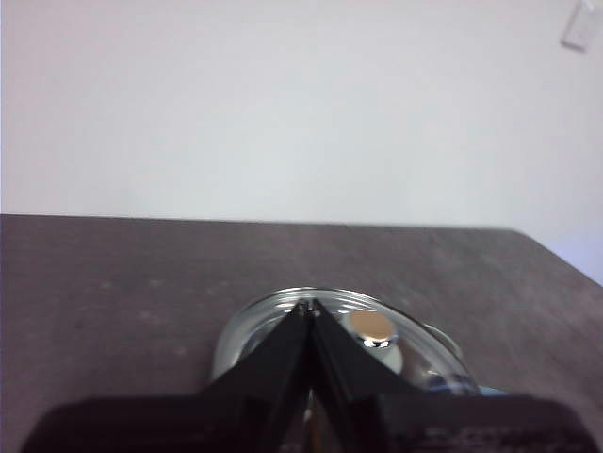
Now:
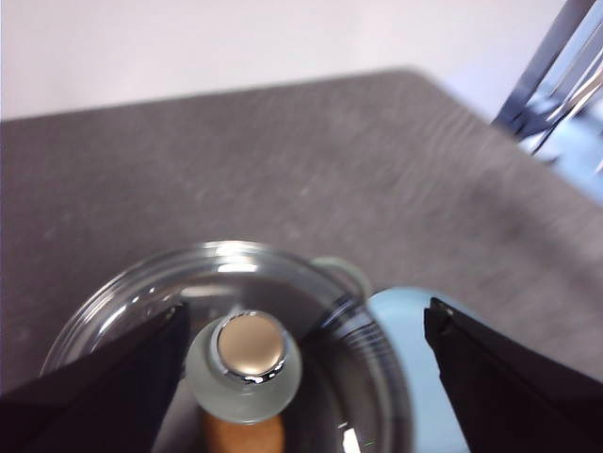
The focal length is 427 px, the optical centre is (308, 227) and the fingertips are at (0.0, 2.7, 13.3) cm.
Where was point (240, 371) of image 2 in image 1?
[363, 338]
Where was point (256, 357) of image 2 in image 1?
[375, 333]
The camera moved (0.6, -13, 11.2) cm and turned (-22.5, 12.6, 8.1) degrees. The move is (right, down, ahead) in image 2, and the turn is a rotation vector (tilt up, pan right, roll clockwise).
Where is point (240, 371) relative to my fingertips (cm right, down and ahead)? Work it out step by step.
In image 1: (363, 338)
Lens distortion: small
Corrected for the turn = (363, 338) rotated by (22.5, -12.6, -8.1) degrees = (270, 165)
Parallax in y = 165 − 371 = -206 px
Pixels from centre = 165 − 227 = -62 px
Depth = (focal length × move down − pixels from centre × move ahead) / parallax = (427 × (-13) − (-62) × 11.2) / (-206) = (-5551 − (-694.4)) / (-206) = -4856.6 / (-206) = 23.6 cm
Right of the camera = (x − centre x) × depth / focal length = (240 − 308) × 23.6 / 427 = -3.8 cm
Down from the camera = (y − centre y) × depth / focal length = (371 − 227) × 23.6 / 427 = 8.0 cm
Offset = (right, down, depth) − fingertips = (-3.8, 8.0, 23.6) − (0.0, 2.7, 13.3) = (-3.8, 5.3, 10.3) cm
Is that point where the fingertips would close? no
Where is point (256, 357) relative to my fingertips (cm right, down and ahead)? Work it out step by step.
In image 1: (375, 333)
Lens distortion: small
Corrected for the turn = (375, 333) rotated by (22.5, -12.6, -8.1) degrees = (281, 159)
Parallax in y = 159 − 357 = -198 px
Pixels from centre = 159 − 227 = -68 px
Depth = (focal length × move down − pixels from centre × move ahead) / parallax = (427 × (-13) − (-68) × 11.2) / (-198) = (-5551 − (-761.6)) / (-198) = -4789.4 / (-198) = 24.2 cm
Right of the camera = (x − centre x) × depth / focal length = (256 − 308) × 24.2 / 427 = -2.9 cm
Down from the camera = (y − centre y) × depth / focal length = (357 − 227) × 24.2 / 427 = 7.4 cm
Offset = (right, down, depth) − fingertips = (-2.9, 7.4, 24.2) − (0.0, 2.7, 13.3) = (-2.9, 4.7, 10.9) cm
Is that point where the fingertips would close? no
